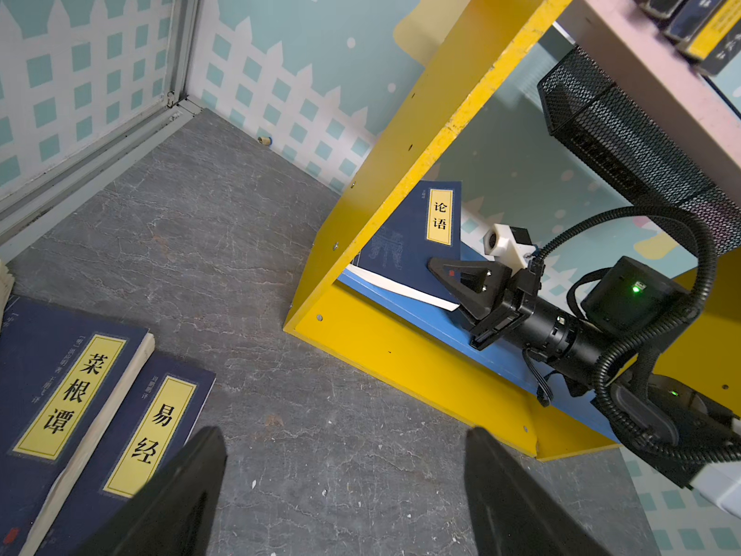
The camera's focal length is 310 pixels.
Prompt: The yellow label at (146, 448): which way does the navy book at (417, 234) have to move to get there, right or left?
A. right B. left
Response: B. left

Prompt: To get the navy book to the yellow label, which way does it have to go in the frame: down or up?
A. up B. down
Response: B. down

Prompt: Would going 0.4 meters forward take the gripper's fingertips beyond the navy book?
A. No B. Yes
Response: B. Yes

